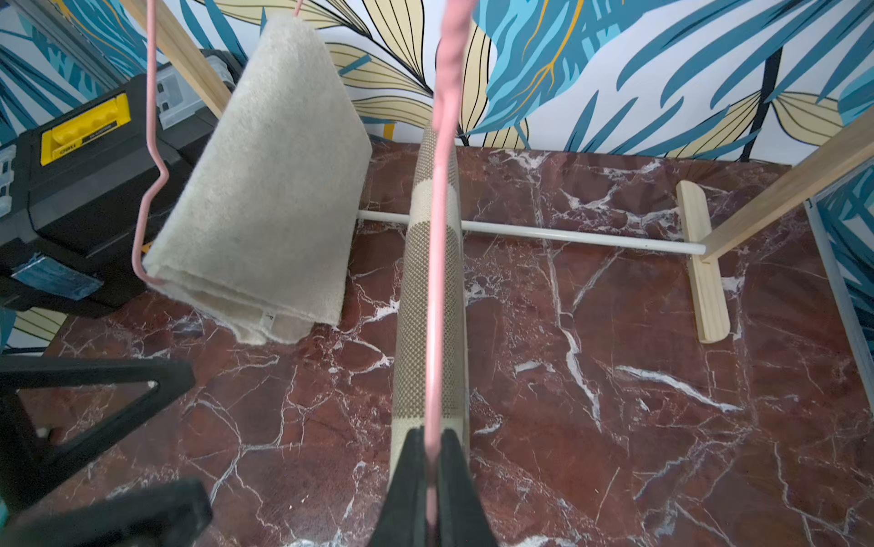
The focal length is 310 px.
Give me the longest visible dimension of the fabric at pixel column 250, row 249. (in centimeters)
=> 29
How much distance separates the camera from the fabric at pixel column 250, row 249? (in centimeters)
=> 28
